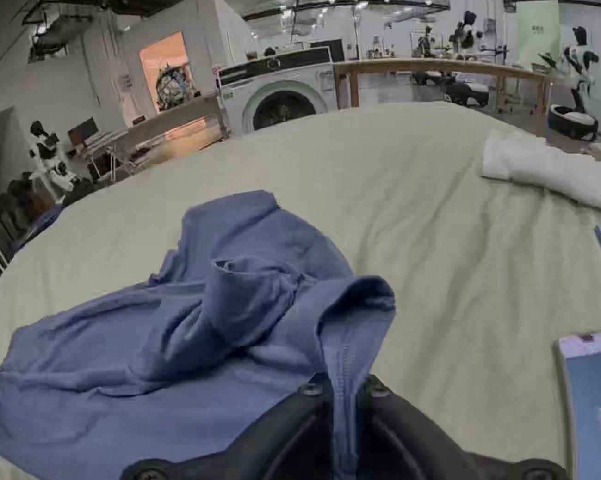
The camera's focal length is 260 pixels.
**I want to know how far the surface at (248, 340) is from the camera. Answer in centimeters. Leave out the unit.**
17.6

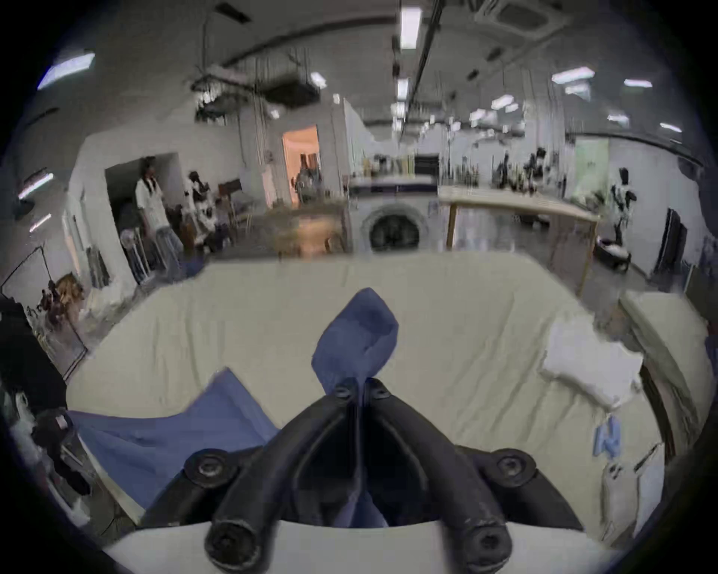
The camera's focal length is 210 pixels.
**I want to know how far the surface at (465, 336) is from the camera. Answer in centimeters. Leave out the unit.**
47.0

